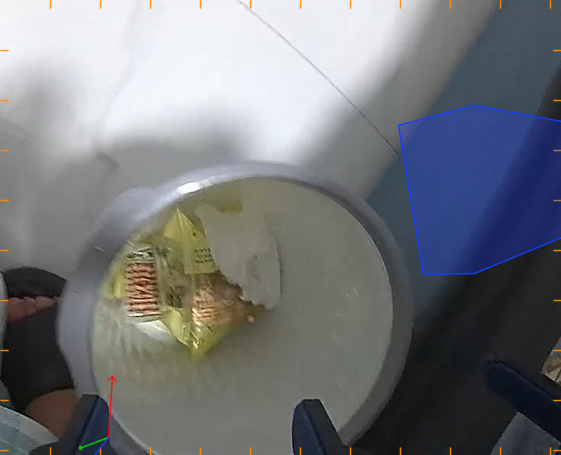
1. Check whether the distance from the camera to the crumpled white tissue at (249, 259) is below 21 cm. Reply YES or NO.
NO.
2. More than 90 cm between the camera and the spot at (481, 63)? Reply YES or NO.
NO.
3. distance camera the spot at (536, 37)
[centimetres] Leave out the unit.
37.1
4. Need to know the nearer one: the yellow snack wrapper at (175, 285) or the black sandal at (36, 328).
black sandal
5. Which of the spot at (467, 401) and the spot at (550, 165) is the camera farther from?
spot at (550, 165)
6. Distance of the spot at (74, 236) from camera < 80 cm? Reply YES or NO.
YES.
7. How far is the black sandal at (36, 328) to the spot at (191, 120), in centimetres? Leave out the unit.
24.8
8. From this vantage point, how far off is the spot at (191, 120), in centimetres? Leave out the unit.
43.2
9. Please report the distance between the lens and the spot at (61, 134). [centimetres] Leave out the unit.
38.7
